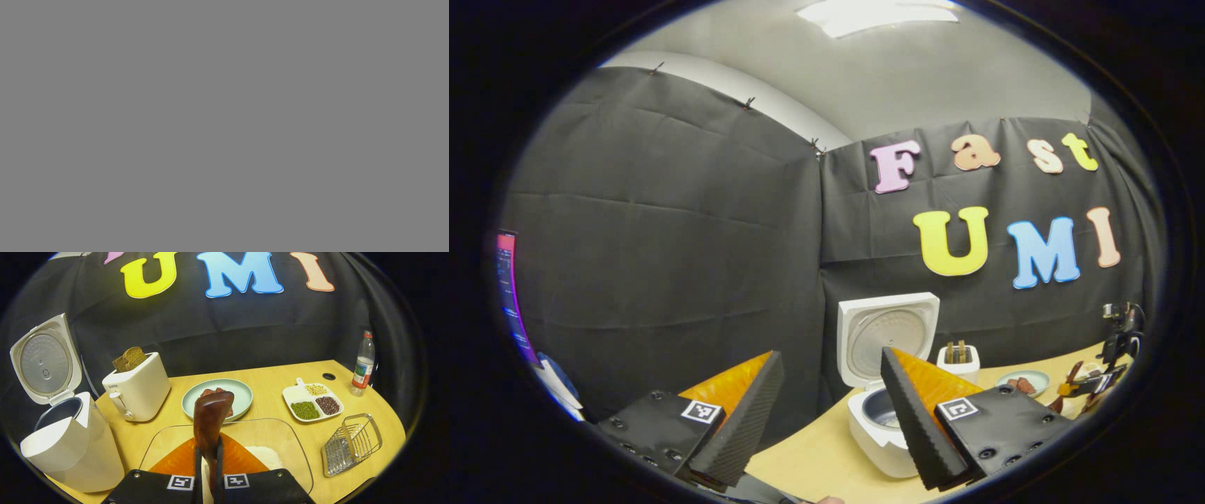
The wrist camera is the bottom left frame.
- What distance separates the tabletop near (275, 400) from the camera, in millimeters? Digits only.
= 391
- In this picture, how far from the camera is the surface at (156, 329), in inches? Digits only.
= 22.4
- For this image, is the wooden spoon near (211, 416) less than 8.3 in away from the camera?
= yes
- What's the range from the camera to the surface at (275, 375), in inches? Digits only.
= 20.7
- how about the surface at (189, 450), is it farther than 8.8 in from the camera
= no
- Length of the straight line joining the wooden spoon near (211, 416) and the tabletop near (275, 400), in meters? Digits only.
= 0.338
